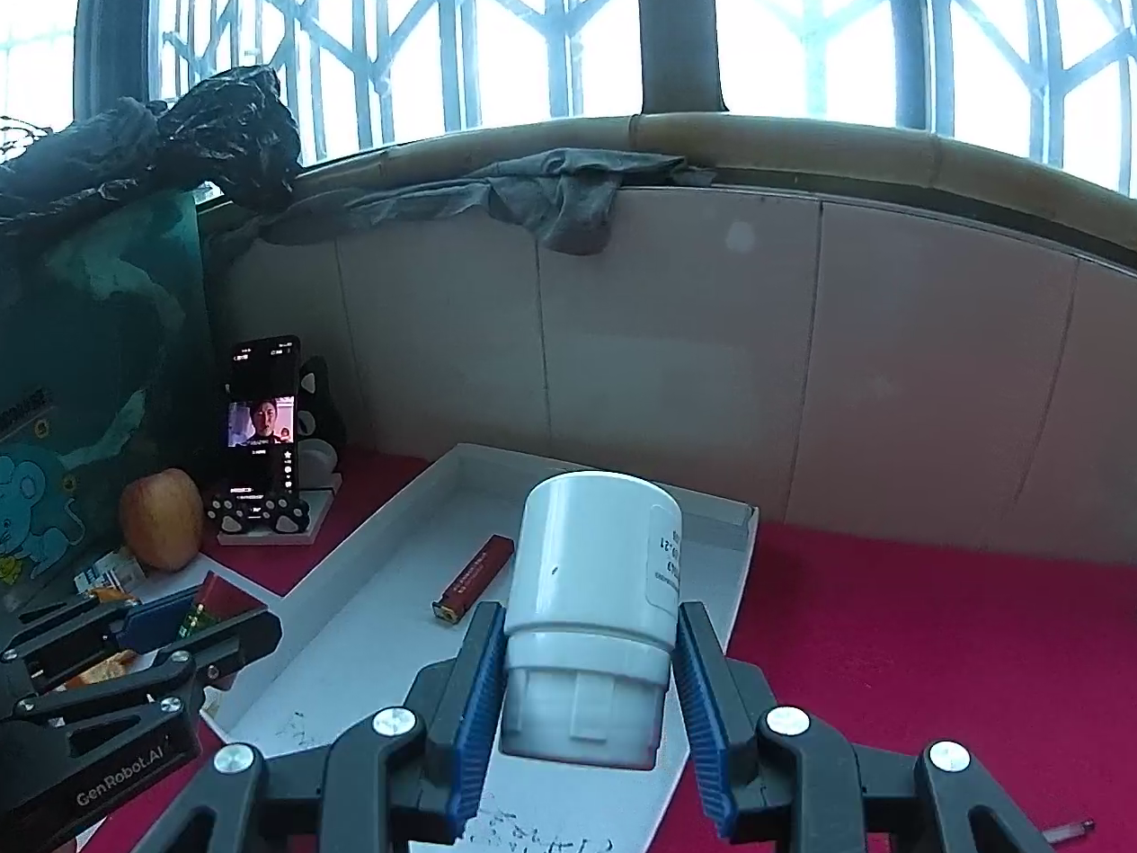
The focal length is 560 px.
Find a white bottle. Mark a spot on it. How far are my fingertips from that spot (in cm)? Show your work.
Where the fingertips would meet: at (594, 624), depth: about 12.9 cm
White bottle: at (595, 584), depth: about 10.2 cm
Forward = object depth - fingertip depth = 10.2 - 12.9 = -2.7 cm
Right of the fingertips: about 0.0 cm
Down from the fingertips: about -1.6 cm
Total distance = sqrt(forward^2 + right^2 + down^2) = sqrt((-2.7)^2 + 0.0^2 + (-1.6)^2) = 3.1 cm
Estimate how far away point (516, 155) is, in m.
0.363
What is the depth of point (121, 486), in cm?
37.6
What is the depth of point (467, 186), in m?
0.367
